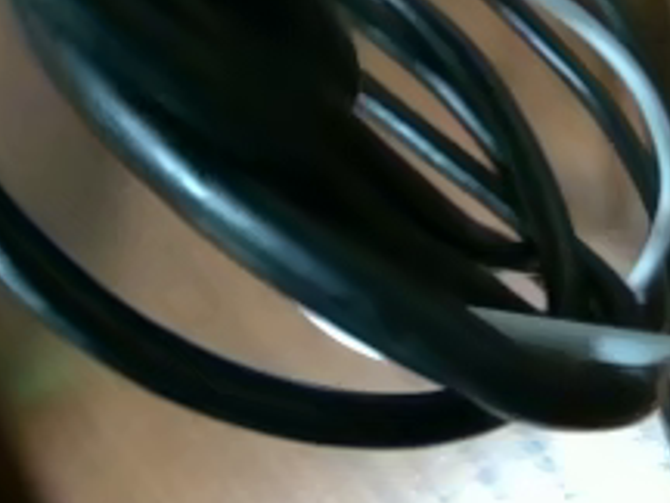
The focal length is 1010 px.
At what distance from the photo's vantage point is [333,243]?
0.09 meters

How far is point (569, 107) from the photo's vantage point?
198 mm

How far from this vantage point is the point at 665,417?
0.589 feet

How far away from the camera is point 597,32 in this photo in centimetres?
18.4

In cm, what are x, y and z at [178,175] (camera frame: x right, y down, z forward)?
(-1.2, -0.6, 8.4)

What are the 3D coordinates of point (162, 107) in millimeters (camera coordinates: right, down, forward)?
(-13, -11, 82)

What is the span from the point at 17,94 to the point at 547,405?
0.23m

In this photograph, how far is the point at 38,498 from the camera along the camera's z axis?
0.28 meters

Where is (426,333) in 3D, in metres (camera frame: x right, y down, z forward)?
(0.008, 0.007, 0.087)

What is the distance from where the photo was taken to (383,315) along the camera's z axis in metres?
0.09

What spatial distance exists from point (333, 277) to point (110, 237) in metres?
0.19

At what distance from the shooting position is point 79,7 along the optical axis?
7.9cm

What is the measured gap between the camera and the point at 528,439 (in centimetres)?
19.6

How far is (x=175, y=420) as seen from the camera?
25.0 cm
